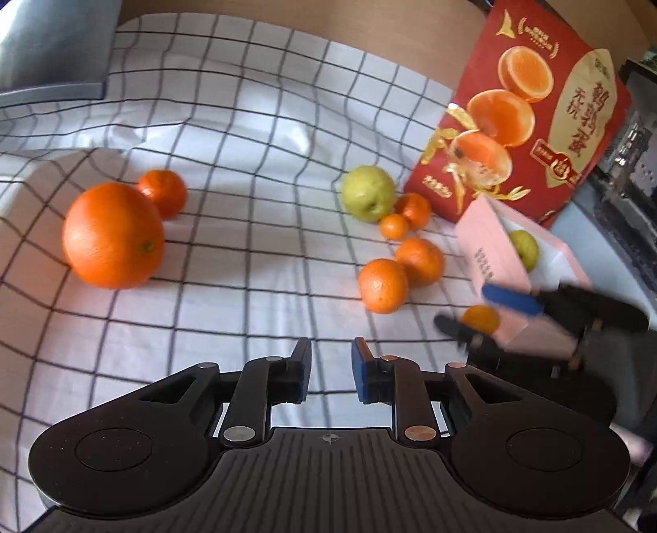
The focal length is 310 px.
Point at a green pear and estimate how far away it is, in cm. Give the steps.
Position in the image: (368, 195)
Endpoints: (368, 165), (368, 222)
Span in the image = 222 − 165 = 57 px
Actual span ≈ 5.8 cm
Depth = focal length × actual span ÷ span in the image = 310 × 5.8 ÷ 57 = 31.5 cm
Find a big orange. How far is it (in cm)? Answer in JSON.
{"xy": [113, 226], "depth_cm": 13.8}
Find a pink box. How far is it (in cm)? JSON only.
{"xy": [484, 226], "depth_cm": 32.1}
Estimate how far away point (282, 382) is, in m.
0.098
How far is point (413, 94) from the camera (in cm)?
35.4
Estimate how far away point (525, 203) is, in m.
0.358
